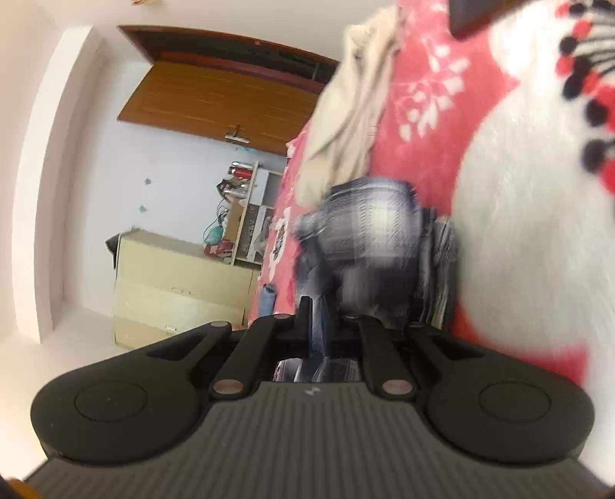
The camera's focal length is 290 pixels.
The surface at (228, 295) sits 2.20 m from the camera.
The camera sees the surface at (495, 444) at a depth of 0.03 m.
Measured in 3D, the distance from the surface at (472, 151) to the surface at (228, 295) is 2.28 m.
